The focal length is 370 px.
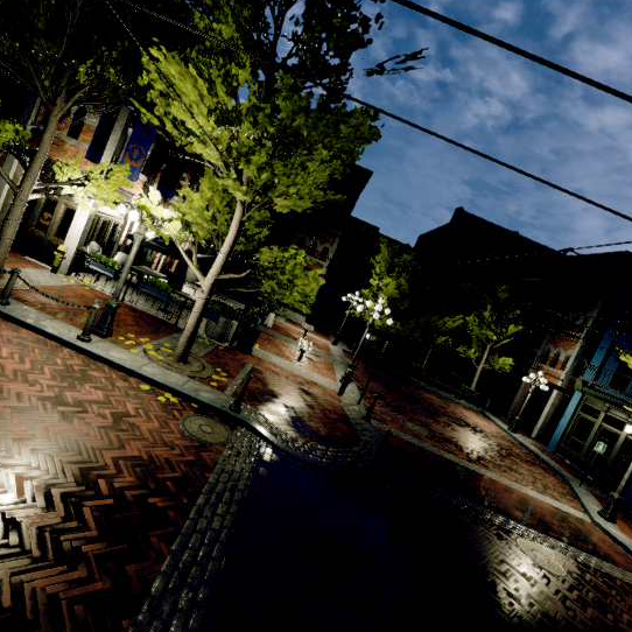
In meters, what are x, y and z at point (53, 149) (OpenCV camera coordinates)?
(-8.89, -5.60, 11.98)

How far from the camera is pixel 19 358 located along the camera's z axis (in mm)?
6495

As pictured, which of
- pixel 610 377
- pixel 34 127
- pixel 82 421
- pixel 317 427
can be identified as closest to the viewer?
pixel 82 421

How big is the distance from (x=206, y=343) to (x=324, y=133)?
24.4 ft

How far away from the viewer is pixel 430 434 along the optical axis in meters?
14.0

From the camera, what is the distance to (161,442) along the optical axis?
605cm

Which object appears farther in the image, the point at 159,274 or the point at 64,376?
the point at 159,274

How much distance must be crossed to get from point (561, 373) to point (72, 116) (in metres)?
27.4

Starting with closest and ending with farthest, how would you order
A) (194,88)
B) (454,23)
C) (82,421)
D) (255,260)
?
(454,23)
(82,421)
(194,88)
(255,260)

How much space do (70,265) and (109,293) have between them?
1629 mm

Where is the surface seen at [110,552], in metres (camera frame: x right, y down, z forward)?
(-2.14, 2.44, 3.86)

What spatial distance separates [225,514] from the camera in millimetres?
5144

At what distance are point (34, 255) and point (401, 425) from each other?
1415 centimetres

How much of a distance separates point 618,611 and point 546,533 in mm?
2139

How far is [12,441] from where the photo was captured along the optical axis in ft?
15.2

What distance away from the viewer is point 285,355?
15.4 metres

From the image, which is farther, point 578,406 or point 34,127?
point 578,406

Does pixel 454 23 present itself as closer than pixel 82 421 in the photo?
Yes

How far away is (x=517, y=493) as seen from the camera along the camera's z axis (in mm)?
11714

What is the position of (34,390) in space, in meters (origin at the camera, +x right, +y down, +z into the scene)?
(-4.53, 1.19, 5.83)

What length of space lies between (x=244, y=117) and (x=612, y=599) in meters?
11.8

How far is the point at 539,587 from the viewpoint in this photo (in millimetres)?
7111

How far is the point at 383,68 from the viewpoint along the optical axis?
735cm
